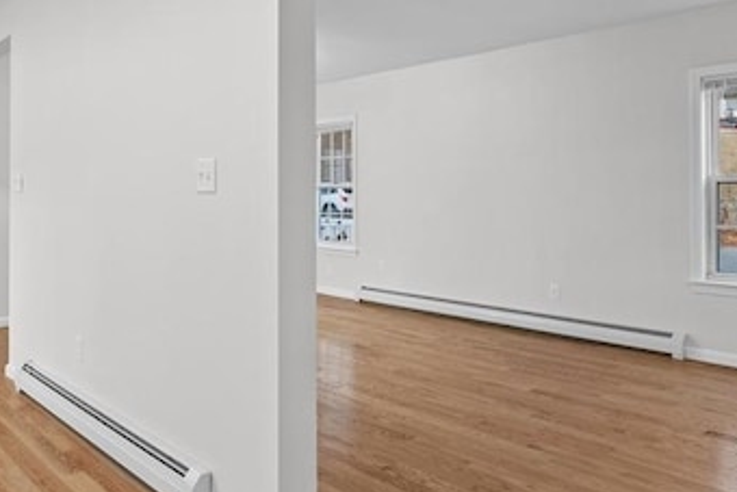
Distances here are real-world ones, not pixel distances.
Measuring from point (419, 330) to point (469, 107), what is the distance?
2.25 meters

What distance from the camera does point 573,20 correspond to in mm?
5541

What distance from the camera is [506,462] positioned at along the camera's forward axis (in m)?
3.28

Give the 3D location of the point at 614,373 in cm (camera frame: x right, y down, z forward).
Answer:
(164, 85, 501)

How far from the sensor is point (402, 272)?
24.7ft

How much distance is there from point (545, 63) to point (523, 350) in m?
2.52

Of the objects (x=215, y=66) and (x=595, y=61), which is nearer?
(x=215, y=66)

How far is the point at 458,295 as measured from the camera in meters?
7.01

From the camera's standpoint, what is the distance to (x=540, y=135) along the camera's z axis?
20.7ft

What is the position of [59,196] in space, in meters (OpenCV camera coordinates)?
(-1.71, -0.27, 3.53)

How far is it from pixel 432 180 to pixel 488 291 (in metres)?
1.27

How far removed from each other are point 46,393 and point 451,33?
425cm

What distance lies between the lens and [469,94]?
681cm

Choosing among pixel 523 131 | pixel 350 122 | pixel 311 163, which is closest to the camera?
pixel 311 163

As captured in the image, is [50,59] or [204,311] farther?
[50,59]

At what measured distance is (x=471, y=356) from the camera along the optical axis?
17.5 ft

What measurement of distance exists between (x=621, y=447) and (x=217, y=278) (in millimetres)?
2241

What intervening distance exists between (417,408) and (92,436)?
1809mm

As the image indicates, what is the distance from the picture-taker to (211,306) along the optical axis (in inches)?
97.1

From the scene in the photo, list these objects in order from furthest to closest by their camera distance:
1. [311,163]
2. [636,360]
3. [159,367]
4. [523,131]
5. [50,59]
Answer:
[523,131] → [636,360] → [50,59] → [159,367] → [311,163]

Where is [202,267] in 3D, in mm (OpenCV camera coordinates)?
(-628, 80, 2497)

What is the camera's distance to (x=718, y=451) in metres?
3.58

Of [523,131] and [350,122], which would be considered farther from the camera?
[350,122]
